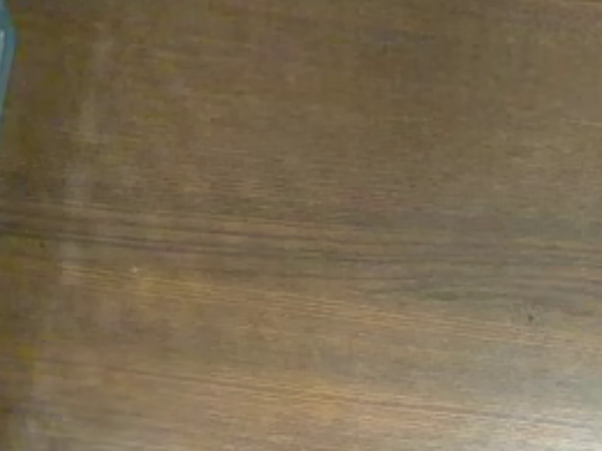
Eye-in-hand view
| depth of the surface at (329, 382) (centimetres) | 42.6 |
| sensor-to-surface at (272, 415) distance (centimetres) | 42.9 |
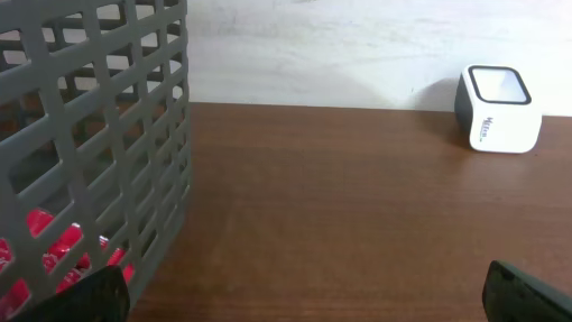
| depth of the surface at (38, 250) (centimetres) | 15.5 |
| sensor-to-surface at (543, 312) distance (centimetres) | 7.0 |
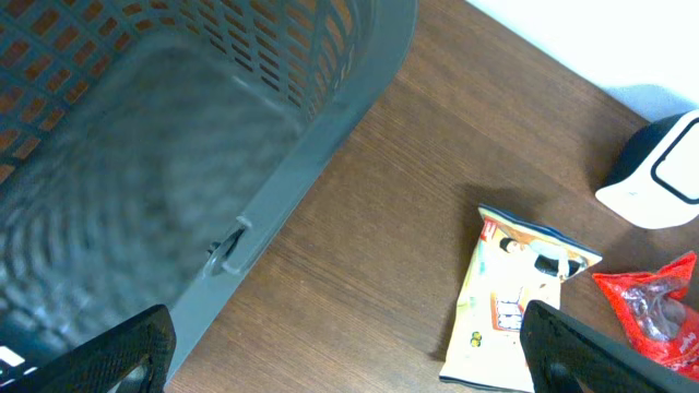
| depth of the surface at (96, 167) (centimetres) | 37.5 |
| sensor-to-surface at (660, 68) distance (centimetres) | 41.9 |
